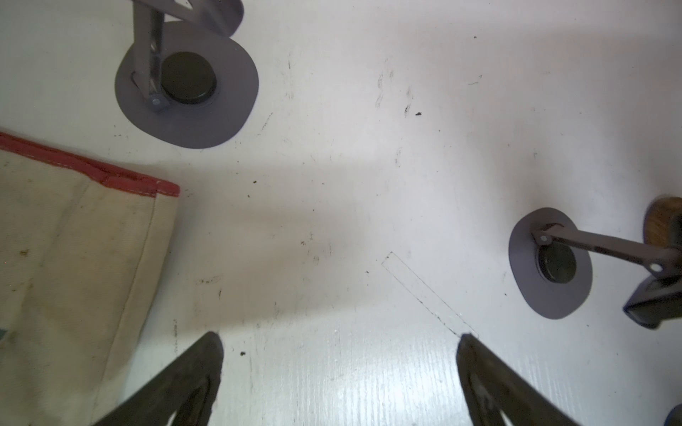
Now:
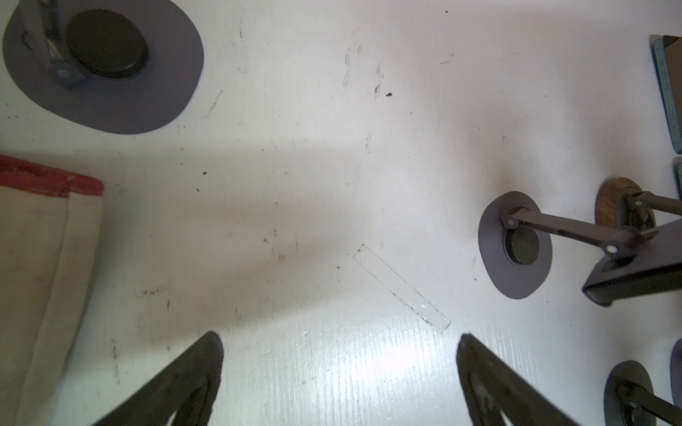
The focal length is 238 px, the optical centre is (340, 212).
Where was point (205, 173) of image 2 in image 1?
[255, 181]
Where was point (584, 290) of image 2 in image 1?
[626, 310]
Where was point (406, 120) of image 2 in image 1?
[434, 137]
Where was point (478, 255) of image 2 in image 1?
[509, 270]
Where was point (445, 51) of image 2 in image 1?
[473, 73]
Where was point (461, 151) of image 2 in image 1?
[490, 166]
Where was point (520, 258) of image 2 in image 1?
[555, 276]
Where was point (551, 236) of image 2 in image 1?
[590, 255]
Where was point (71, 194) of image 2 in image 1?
[158, 194]
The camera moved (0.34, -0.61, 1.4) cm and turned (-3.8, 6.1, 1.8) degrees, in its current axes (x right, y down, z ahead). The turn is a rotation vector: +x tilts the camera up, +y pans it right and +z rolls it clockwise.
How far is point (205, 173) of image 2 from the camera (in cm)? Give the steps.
Match in image 1: (255, 181)
Lens distortion: small
With the camera's turn undone = (255, 181) rotated by (3.8, -6.1, -1.8) degrees = (223, 166)
Disparity in x = 223 - 205 = 18 px
Pixels from centre = 223 - 340 = -117 px
Depth = (focal length * move right - pixels from centre * move ahead) / disparity = (238 * 0.34 - (-117) * 1.4) / 18 = (80.92 - (-163.8)) / 18 = 244.72 / 18 = 13.6 cm
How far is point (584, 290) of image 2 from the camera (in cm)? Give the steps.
Match in image 1: (626, 310)
Lens distortion: small
With the camera's turn undone = (626, 310) rotated by (3.8, -6.1, -1.8) degrees = (568, 275)
Disparity in x = 568 - 584 = -16 px
Pixels from centre = 568 - 340 = 228 px
Depth = (focal length * move right - pixels from centre * move ahead) / disparity = (238 * 0.34 - 228 * 1.4) / (-16) = (80.92 - 319.2) / (-16) = -238.28 / (-16) = 14.9 cm
